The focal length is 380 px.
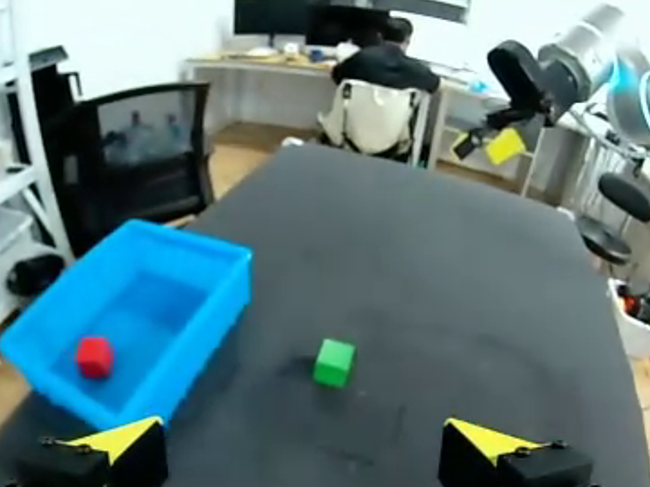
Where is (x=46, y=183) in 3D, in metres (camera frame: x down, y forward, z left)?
(-0.263, 1.160, 1.052)

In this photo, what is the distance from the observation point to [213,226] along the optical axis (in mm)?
559

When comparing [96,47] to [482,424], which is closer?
[482,424]

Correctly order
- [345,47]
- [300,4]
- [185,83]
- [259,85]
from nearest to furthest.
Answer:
[185,83]
[345,47]
[300,4]
[259,85]

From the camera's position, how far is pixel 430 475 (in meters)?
0.273

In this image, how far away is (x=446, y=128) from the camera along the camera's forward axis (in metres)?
2.629

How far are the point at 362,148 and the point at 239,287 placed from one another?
1.808m

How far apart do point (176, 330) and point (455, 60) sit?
9.909 ft

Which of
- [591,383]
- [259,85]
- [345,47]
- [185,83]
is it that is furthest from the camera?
[259,85]

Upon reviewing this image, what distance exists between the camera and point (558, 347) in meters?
0.418

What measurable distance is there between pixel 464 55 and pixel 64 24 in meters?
2.723

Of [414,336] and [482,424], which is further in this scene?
[414,336]

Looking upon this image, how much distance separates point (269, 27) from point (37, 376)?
3.100m

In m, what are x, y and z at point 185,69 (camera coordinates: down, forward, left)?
(-1.298, 2.448, 0.990)

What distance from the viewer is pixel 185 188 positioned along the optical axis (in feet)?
4.102

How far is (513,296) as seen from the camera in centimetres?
49.5

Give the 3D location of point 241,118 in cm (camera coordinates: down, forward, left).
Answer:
(-115.9, 329.7, 74.8)

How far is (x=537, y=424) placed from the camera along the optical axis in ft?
1.044

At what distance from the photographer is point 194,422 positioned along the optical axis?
0.955ft

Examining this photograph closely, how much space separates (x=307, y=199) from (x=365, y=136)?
1487mm

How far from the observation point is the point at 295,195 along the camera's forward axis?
2.180 feet

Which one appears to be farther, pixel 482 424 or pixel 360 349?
pixel 360 349

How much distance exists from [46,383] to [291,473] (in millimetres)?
213
